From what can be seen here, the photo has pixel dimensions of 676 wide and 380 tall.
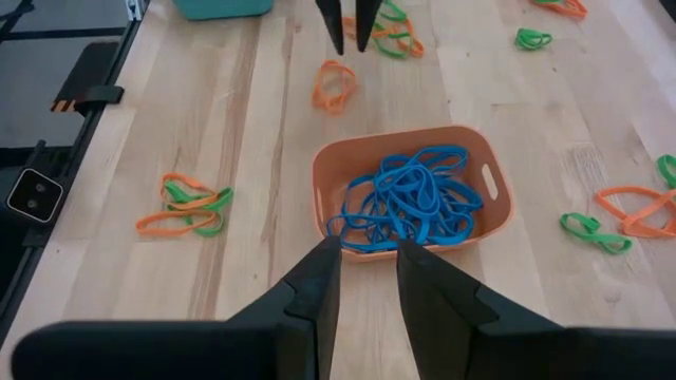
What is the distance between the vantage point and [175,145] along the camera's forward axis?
38.7 cm

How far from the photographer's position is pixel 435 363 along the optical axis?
75mm

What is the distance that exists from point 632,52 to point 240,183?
1.592 feet

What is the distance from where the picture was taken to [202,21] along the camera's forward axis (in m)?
0.492

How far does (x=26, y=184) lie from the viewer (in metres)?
0.321

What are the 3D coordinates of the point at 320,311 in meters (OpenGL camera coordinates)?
(-0.004, -0.022, -0.062)

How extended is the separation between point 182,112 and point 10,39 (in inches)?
88.53

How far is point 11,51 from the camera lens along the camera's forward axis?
178.5 cm

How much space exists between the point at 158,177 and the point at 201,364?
0.378 m

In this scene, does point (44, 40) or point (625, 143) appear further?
point (44, 40)

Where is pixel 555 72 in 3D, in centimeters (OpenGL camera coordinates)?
(25.4, 14.1, -40.1)

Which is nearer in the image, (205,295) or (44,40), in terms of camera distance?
(205,295)

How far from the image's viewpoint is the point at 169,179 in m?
0.363

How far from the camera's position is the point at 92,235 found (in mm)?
339

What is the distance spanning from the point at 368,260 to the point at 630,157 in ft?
0.948

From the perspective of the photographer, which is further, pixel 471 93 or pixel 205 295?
pixel 471 93

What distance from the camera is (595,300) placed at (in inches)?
11.01
